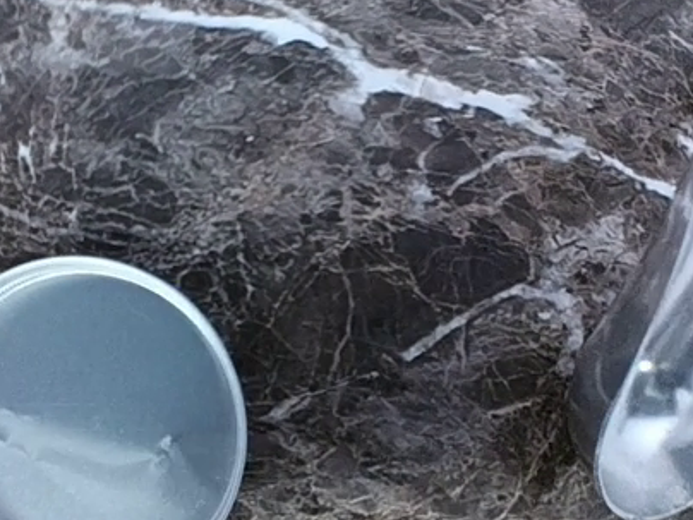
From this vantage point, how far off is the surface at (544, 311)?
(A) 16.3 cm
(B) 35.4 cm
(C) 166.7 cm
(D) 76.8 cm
(A) 16.3 cm
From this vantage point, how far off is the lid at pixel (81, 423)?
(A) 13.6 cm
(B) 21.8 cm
(A) 13.6 cm
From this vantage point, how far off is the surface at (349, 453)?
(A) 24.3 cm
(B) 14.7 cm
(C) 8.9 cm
(B) 14.7 cm
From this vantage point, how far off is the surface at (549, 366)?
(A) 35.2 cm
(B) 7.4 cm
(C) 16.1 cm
(C) 16.1 cm
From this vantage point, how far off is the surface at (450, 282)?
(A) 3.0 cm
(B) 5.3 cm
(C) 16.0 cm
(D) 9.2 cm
(C) 16.0 cm
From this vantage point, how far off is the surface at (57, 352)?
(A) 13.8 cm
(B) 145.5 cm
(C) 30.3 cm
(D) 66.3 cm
(A) 13.8 cm
